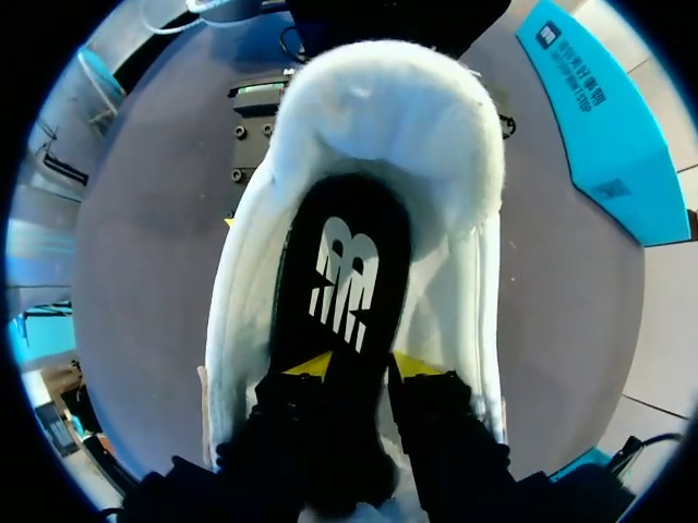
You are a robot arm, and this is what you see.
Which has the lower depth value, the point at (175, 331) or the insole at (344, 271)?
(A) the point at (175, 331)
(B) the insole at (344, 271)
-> (B) the insole at (344, 271)
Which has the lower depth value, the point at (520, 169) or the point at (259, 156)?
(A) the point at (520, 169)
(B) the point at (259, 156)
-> (B) the point at (259, 156)
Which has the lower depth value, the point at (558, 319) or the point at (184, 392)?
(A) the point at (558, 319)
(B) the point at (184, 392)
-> (B) the point at (184, 392)
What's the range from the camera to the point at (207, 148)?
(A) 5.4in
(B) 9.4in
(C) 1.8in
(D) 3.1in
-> (A) 5.4in
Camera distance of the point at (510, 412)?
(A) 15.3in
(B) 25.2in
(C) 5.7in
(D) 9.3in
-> (C) 5.7in
